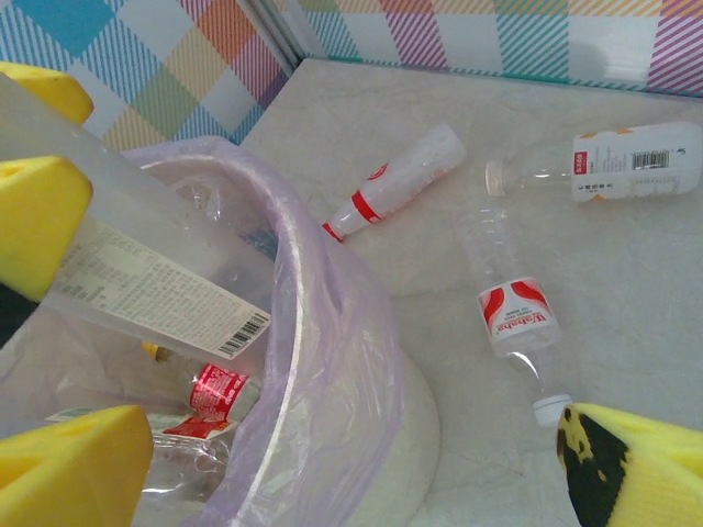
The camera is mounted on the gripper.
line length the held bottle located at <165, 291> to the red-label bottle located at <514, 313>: 0.297 meters
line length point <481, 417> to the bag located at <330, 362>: 0.281 meters
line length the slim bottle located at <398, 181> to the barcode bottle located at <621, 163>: 0.227 meters
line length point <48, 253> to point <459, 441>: 0.380 meters
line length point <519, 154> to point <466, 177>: 0.066 meters
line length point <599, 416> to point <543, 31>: 0.560 meters
